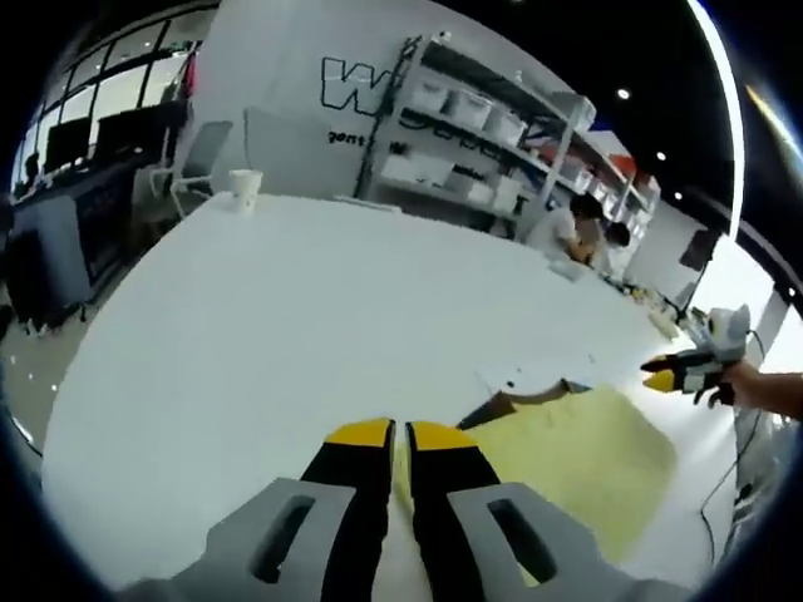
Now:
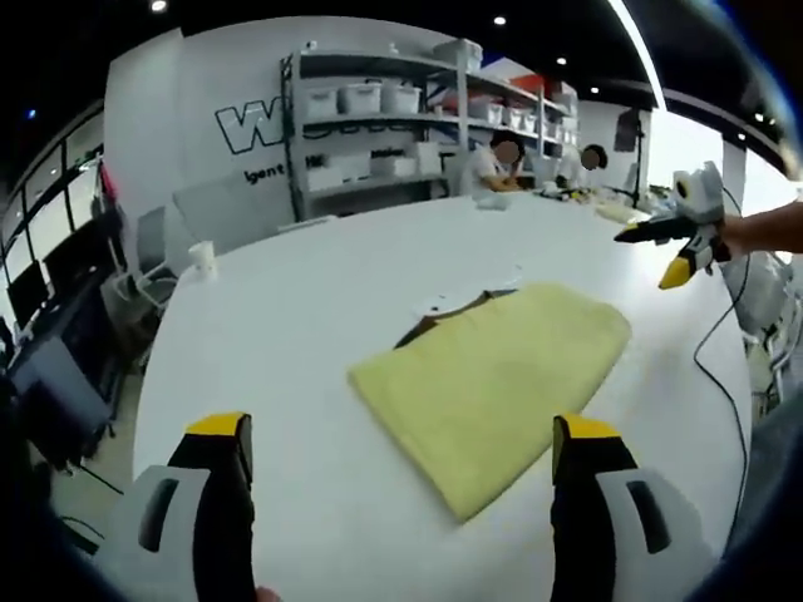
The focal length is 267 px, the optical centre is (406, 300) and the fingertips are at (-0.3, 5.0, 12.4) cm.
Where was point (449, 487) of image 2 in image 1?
out of view
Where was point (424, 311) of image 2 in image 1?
[499, 384]
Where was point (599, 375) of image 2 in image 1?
[645, 518]
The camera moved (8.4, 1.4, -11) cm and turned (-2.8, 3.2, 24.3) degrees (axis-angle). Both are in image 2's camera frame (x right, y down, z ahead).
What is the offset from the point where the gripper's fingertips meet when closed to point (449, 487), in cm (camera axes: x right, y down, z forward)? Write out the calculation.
Same point in image 1: out of view, so can't triangulate
Depth ≈ 16.7 cm
Right of the camera ≈ 3.4 cm
Down from the camera ≈ 14.4 cm
Offset = (right, down, depth) - fingertips = (3.4, 14.4, 16.7) - (-0.3, 5.0, 12.4) = (3.7, 9.4, 4.3) cm
If I closed now, would that point be between the fingertips? no
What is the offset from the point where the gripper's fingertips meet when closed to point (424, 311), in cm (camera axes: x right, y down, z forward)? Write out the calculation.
Same point in image 1: (499, 384)
Lens distortion: too large to triangulate
Depth ≈ 38.8 cm
Right of the camera = (x - centre x) * depth / focal length = (424 - 406) * 38.8 / 267 = 2.6 cm
Down from the camera = (y - centre y) * depth / focal length = (311 - 300) * 38.8 / 267 = 1.6 cm
Offset = (right, down, depth) - fingertips = (2.6, 1.6, 38.8) - (-0.3, 5.0, 12.4) = (2.9, -3.4, 26.4) cm
If I closed now, would that point be between the fingertips? no
